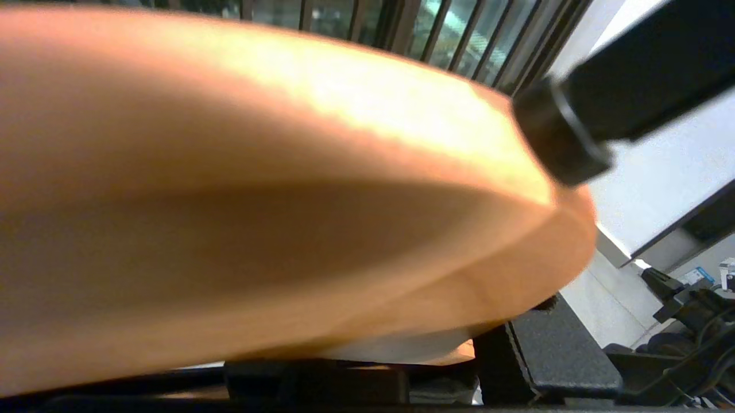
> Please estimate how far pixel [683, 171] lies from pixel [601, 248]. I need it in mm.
The real-world distance between pixel [683, 171] and pixel [601, 248] is approximately 434 mm.
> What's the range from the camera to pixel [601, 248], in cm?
Looking through the camera, pixel [601, 248] is about 157.8 cm away.
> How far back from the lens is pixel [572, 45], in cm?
The depth of pixel [572, 45] is 137.6 cm.
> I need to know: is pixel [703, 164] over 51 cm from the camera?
yes
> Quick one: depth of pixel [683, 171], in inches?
The depth of pixel [683, 171] is 49.9 in.
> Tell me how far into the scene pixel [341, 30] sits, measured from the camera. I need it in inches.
Pixel [341, 30] appears at a camera distance of 34.6 in.
